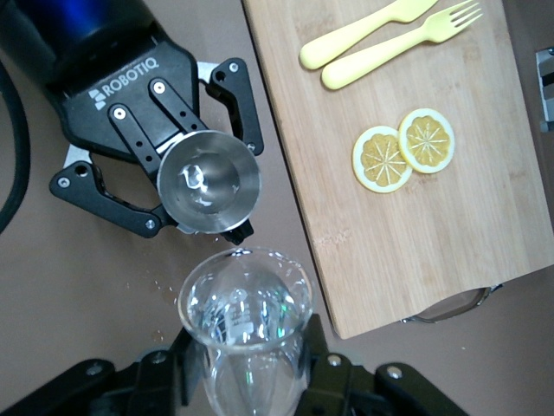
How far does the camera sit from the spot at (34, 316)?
10.9 inches
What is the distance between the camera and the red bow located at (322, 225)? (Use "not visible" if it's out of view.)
not visible
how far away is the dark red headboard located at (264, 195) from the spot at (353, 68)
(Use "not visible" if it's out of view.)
not visible
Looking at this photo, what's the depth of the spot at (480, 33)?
12.2 inches
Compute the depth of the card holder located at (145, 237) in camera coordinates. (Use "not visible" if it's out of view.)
not visible
